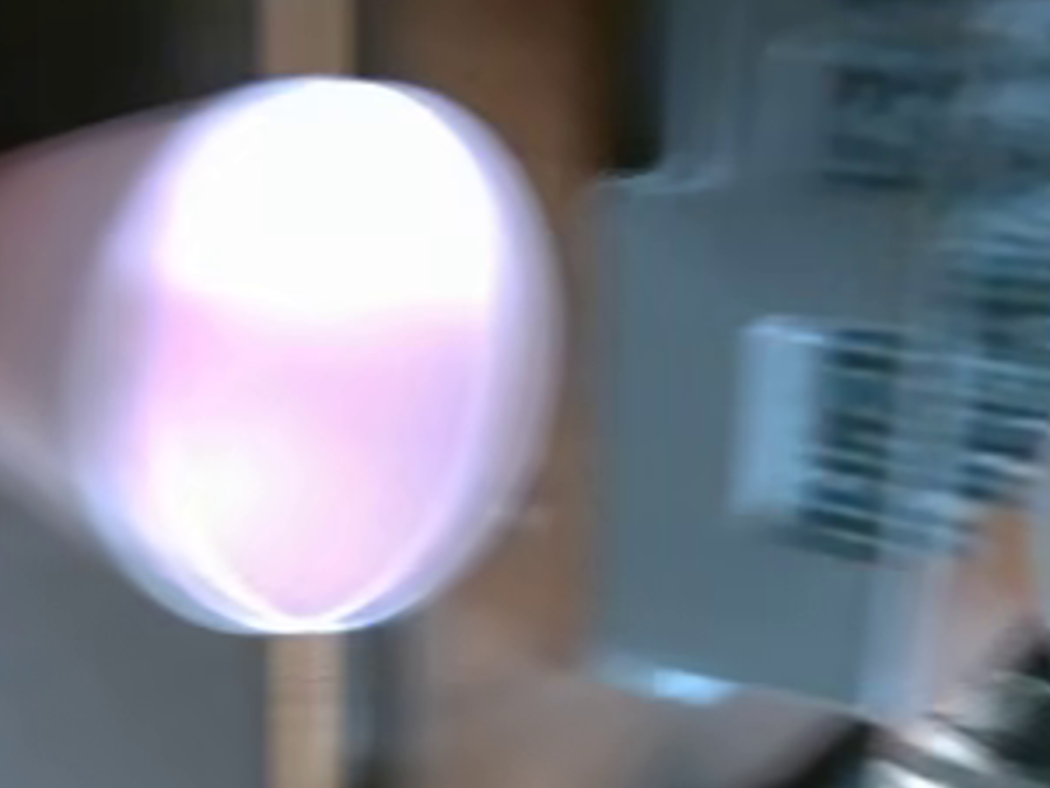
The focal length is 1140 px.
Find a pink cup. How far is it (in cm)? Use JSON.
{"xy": [341, 267], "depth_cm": 16.5}
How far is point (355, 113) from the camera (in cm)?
14.7
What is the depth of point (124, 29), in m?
0.21
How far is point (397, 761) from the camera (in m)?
0.32
